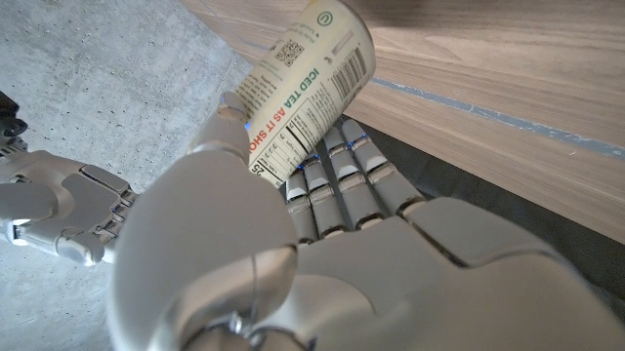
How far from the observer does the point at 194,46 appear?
2.417 ft

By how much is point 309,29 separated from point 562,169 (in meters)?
0.34

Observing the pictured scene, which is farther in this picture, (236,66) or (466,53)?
(236,66)

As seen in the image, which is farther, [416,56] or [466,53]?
[416,56]

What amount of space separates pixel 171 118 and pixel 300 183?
2.785ft

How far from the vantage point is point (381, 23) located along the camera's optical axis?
225mm

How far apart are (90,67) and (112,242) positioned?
25.41 inches

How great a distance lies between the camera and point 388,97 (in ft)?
1.24

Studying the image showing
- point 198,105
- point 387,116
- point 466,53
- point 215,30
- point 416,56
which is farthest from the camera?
point 198,105

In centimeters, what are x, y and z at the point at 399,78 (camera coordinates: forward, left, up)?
(29.8, -12.6, 13.0)

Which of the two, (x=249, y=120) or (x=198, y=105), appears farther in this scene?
(x=198, y=105)

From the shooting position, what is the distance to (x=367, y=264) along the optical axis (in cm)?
6.4

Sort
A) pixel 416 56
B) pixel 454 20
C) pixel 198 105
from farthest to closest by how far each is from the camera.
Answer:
pixel 198 105, pixel 416 56, pixel 454 20

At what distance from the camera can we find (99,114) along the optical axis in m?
0.67

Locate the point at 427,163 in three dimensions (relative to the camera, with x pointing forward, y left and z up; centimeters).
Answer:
(50.7, -27.9, 3.8)

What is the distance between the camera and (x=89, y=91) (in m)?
0.63

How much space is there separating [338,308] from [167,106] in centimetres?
91.6

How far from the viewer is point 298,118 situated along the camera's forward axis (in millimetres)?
126

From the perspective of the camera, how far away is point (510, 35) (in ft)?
0.52

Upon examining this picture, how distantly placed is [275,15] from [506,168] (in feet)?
1.42

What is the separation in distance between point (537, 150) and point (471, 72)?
140 mm

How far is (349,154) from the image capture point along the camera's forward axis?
0.437 ft

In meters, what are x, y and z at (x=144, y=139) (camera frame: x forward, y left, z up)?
(0.773, 0.582, 0.135)
